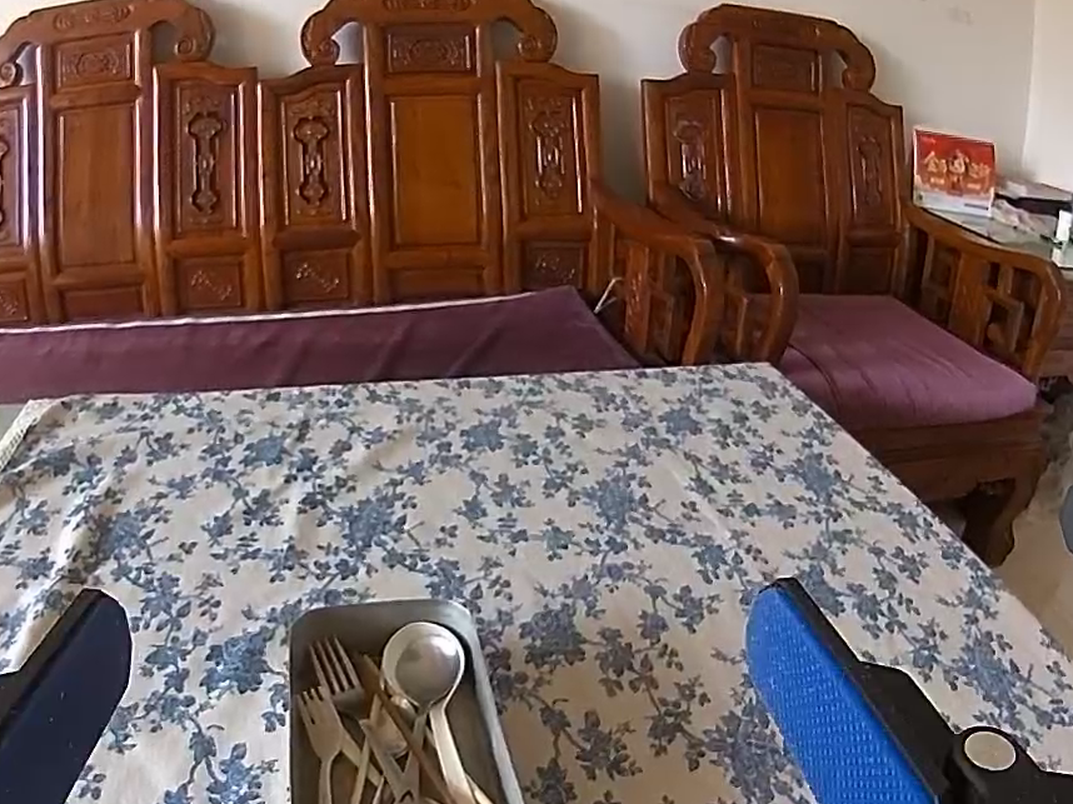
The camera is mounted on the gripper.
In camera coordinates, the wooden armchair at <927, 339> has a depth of 1.340 metres.
